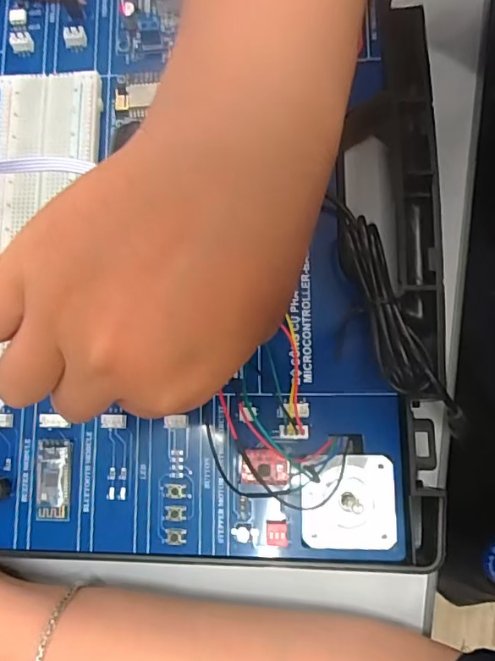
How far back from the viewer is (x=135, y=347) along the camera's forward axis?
0.143 metres

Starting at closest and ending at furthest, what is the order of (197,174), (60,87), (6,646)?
(197,174)
(6,646)
(60,87)

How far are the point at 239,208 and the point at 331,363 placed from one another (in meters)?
0.125

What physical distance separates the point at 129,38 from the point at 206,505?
25.0 cm

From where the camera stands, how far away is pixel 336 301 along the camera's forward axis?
0.253 meters

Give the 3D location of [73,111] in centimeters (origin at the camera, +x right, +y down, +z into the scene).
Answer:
(-9.1, -11.3, 26.4)

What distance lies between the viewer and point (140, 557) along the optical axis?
0.749 feet

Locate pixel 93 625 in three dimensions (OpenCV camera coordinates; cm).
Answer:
(-6.7, 12.8, 20.8)

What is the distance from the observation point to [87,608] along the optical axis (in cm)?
21.9

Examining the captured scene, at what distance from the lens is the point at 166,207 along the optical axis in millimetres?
140

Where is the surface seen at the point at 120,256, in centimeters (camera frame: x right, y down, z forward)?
(-3.6, -2.1, 14.2)

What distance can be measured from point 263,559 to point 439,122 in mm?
265

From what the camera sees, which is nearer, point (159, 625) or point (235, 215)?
point (235, 215)

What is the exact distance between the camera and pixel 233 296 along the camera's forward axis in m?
0.147

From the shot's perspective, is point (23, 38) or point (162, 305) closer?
point (162, 305)

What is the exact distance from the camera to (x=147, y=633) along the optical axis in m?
0.210

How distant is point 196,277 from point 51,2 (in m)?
0.241

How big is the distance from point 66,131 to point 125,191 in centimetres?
15.0

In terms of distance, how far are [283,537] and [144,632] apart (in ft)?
0.241

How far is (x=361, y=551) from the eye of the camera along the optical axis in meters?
0.229

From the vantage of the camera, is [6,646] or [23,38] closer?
[6,646]

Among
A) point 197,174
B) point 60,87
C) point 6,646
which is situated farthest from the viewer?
point 60,87

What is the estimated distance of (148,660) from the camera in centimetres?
20.1
